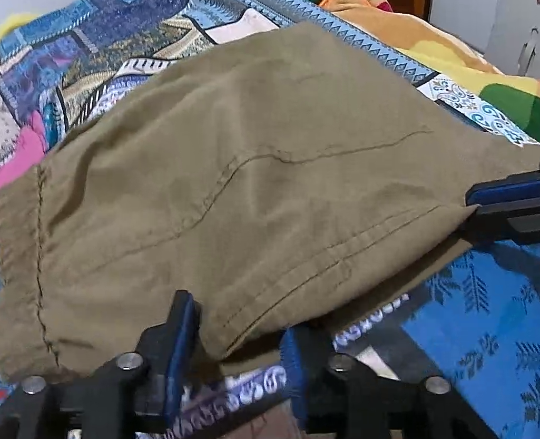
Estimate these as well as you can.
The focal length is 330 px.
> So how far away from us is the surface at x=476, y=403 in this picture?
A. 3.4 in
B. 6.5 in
A
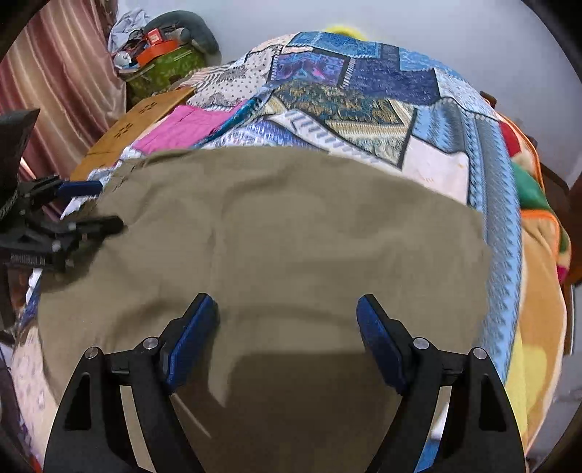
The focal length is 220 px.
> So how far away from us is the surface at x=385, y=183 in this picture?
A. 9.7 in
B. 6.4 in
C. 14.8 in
B
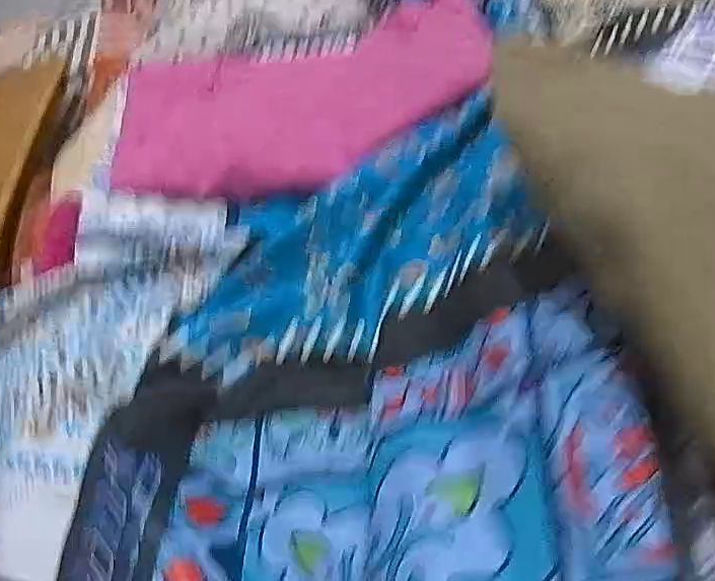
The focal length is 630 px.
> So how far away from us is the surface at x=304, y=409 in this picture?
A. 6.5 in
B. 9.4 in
B
